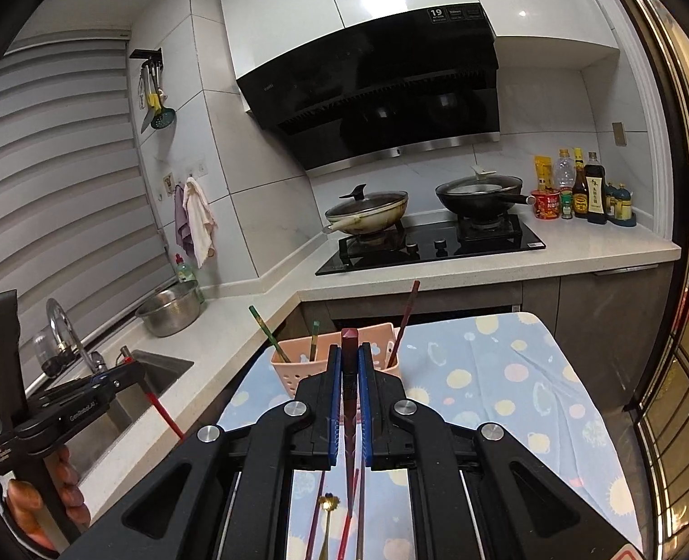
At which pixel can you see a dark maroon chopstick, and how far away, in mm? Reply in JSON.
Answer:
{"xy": [349, 388], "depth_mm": 116}

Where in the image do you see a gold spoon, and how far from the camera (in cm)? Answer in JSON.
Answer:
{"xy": [325, 524], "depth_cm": 25.9}

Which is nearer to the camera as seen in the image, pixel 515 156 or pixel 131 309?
pixel 131 309

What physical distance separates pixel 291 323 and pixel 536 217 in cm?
101.3

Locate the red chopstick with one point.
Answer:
(165, 416)

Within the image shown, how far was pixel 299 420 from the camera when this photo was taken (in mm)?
70

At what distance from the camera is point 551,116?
2.660 feet

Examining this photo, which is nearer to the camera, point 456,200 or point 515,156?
point 456,200

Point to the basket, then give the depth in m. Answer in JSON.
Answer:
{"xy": [289, 374], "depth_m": 0.394}

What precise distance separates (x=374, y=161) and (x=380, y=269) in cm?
60.2

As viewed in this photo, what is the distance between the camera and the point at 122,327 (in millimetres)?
814

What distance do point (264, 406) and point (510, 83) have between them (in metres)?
1.427

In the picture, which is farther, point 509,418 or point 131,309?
point 131,309

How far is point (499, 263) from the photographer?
67.0 cm

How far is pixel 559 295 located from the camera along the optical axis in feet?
2.017

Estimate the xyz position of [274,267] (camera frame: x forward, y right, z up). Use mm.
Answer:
(1008, -257, 47)

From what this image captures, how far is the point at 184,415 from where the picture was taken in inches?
17.56

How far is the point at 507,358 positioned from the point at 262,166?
3.321 ft

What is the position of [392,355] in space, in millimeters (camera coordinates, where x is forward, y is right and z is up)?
(406, 72, -113)

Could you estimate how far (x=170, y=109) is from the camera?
2.426 ft

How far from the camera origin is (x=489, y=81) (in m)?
0.697
